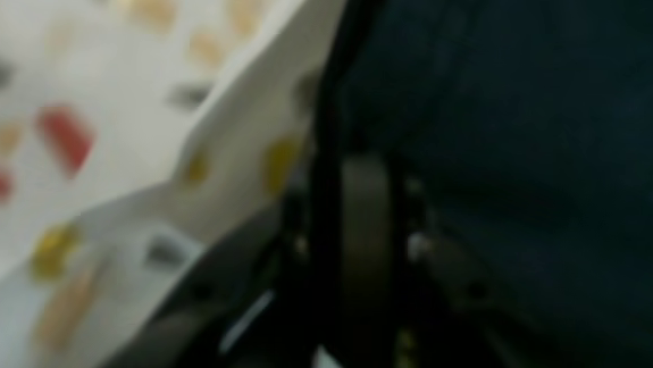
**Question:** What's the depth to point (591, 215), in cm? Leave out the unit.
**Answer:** 16.5

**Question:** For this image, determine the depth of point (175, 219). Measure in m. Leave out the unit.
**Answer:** 0.143

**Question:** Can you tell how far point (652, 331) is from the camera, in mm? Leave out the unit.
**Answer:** 165

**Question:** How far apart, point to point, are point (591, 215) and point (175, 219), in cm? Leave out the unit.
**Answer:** 10.9

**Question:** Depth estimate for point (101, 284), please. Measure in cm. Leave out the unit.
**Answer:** 13.7

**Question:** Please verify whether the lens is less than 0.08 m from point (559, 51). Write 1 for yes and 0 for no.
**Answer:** 0

